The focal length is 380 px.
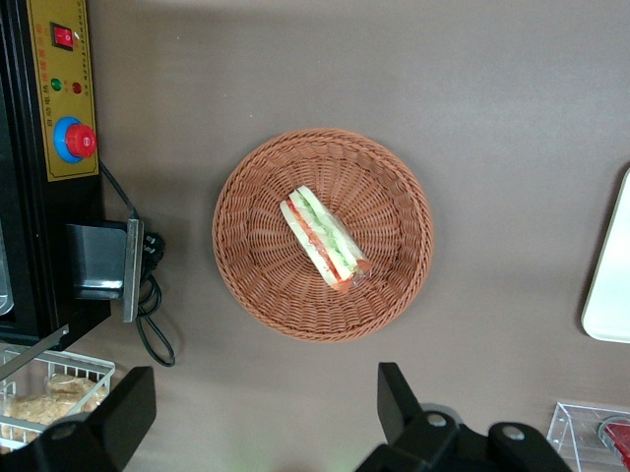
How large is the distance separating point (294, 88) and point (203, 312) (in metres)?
0.37

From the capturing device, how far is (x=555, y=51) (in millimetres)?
466

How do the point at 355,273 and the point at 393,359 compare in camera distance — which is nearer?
the point at 355,273

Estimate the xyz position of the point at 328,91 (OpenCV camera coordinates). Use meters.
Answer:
(0.014, -0.198, 0.505)

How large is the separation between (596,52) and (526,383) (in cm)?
46.8

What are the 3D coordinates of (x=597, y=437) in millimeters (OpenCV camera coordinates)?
(442, 310, 602)

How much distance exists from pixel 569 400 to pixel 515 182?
36.0 cm

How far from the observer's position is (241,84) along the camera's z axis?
51.4cm

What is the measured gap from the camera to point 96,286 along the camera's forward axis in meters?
0.55

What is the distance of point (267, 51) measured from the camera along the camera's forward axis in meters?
0.50

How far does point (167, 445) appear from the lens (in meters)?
0.70

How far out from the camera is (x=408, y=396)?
0.12 metres

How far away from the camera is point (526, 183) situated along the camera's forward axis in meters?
0.51

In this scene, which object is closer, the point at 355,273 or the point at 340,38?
the point at 355,273

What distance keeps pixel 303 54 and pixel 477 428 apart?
62.9 centimetres

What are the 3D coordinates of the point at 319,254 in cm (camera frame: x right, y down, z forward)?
(0.2, 1.6, 46.0)

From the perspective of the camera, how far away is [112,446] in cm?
11.2

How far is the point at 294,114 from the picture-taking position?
1.695 ft

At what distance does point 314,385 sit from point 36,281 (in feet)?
1.39

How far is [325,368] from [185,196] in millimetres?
348

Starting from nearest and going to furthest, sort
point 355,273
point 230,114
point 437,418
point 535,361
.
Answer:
point 437,418 < point 355,273 < point 230,114 < point 535,361

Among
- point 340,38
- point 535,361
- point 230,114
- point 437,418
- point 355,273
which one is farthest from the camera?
point 535,361

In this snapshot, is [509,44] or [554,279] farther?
[554,279]
